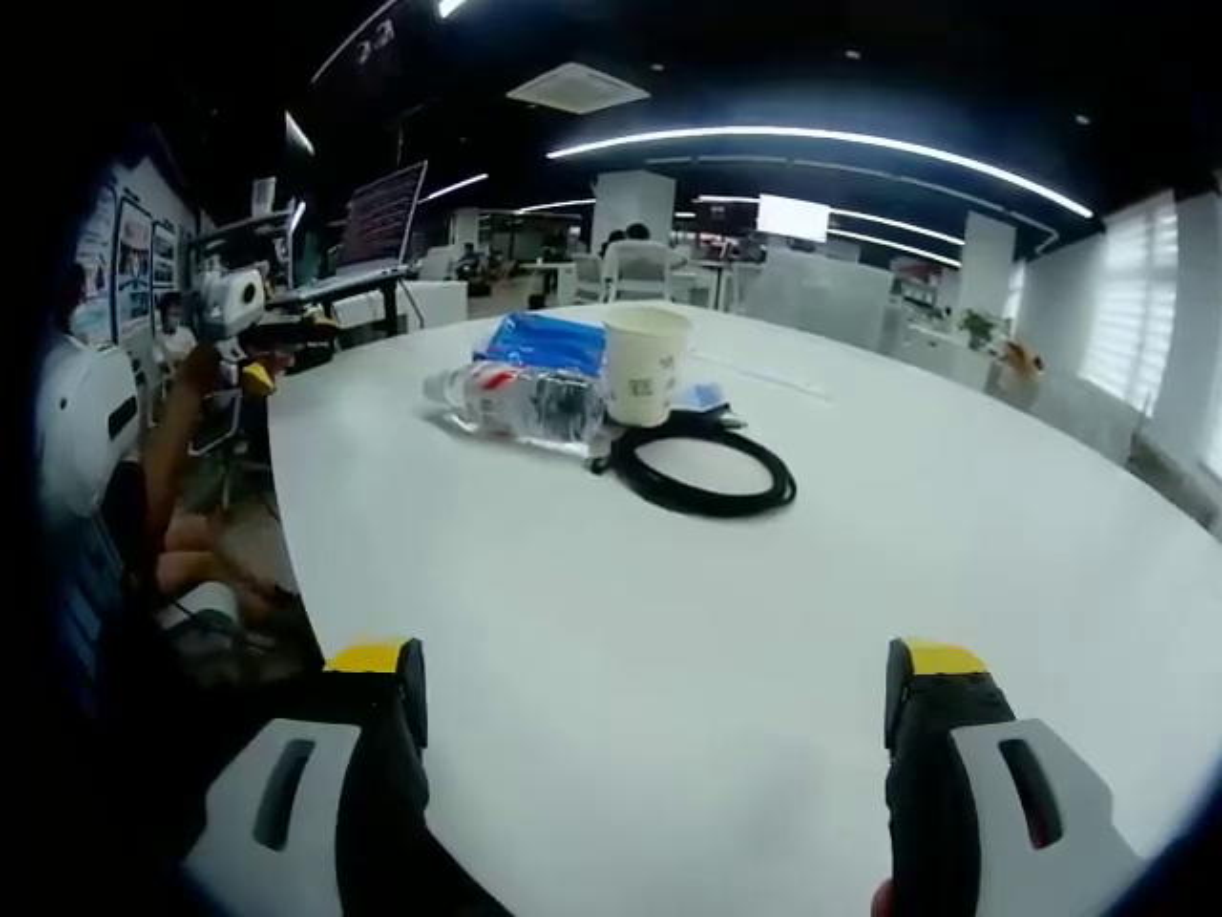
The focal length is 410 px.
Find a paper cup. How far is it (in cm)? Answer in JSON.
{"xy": [646, 339], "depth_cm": 28.1}
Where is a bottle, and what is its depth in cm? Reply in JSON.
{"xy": [524, 402], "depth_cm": 30.6}
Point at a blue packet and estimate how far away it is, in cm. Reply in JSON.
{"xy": [527, 339], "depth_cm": 38.6}
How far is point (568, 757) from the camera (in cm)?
11.9
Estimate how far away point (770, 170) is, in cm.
358.5
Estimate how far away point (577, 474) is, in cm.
29.4
